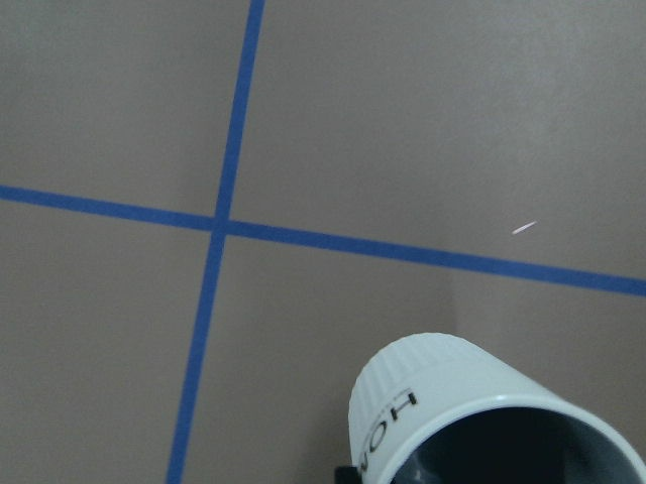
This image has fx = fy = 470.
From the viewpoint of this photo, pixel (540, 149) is 289 millimeters away.
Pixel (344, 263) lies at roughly 293 millimeters from the camera.
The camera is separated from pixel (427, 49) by 305 millimeters.
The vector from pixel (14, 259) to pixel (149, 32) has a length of 182 millimeters.
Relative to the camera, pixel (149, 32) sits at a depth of 328 millimeters.
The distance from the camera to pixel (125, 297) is 305 millimeters.
